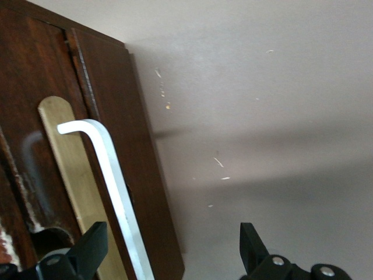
how much do we shift the wrist sideways to center the fingers on the white handle @ x=113, y=181
Use a full sentence. -> Seen from the wrist camera, the white handle @ x=113, y=181 is offset from the fingertips by 4.2 centimetres left.
From the end effector's own viewpoint, up or down to point at the white handle @ x=113, y=181? Use a full sentence. -> The gripper, to aim squarely at the white handle @ x=113, y=181, must move in the image up.
The white handle @ x=113, y=181 — depth? Use a full sentence. -> From the lens, the white handle @ x=113, y=181 is about 15.8 centimetres away.
